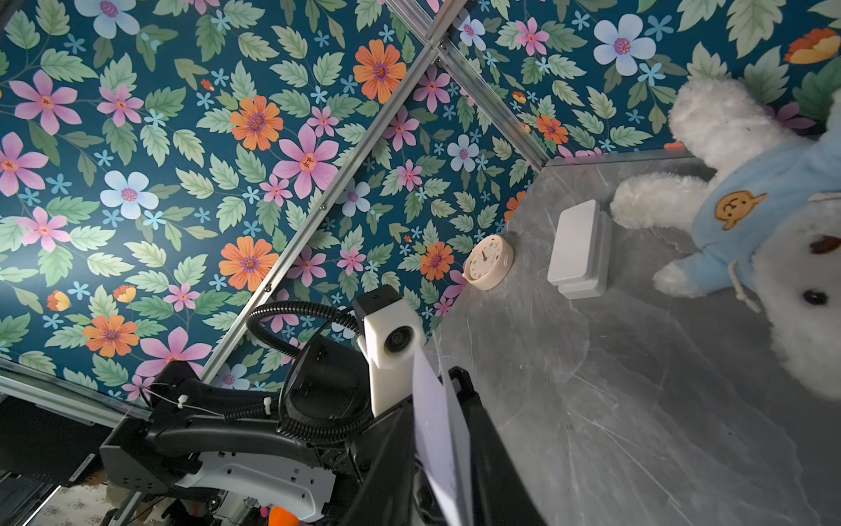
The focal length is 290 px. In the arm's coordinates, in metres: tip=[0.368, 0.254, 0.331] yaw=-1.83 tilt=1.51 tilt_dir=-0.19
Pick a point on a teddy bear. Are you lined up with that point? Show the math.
Teddy bear: pixel (760, 218)
Where the gripper would land, going straight down: below the picture
Gap right in the picture ≈ 0.182 m
Gap up in the picture ≈ 0.185 m
Picture right, in the arm's axes = (cos(yaw), sin(yaw)) = (cos(-1.83), sin(-1.83)) = (-0.256, -0.967)
Picture up, in the arm's axes = (-sin(yaw), cos(yaw)) = (0.967, -0.256)
Move = gap right * picture right + gap up * picture up = 0.182 * (-0.256, -0.967) + 0.185 * (0.967, -0.256) = (0.132, -0.223) m
Target = tip + move = (0.368, 0.254) + (0.132, -0.223) = (0.500, 0.031) m
Length of the move = sqrt(0.132^2 + (-0.223)^2) = 0.259 m
Lined up (within 0.02 m)? 0.259 >= 0.02, so no
